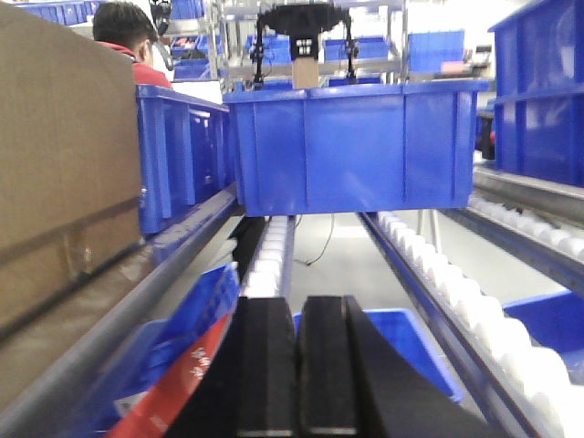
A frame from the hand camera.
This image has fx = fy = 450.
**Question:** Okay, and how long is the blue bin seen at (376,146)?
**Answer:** About 33.0 centimetres.

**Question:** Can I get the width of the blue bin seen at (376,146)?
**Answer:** About 17.7 centimetres.

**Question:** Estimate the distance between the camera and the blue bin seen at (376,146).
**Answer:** About 62.2 centimetres.

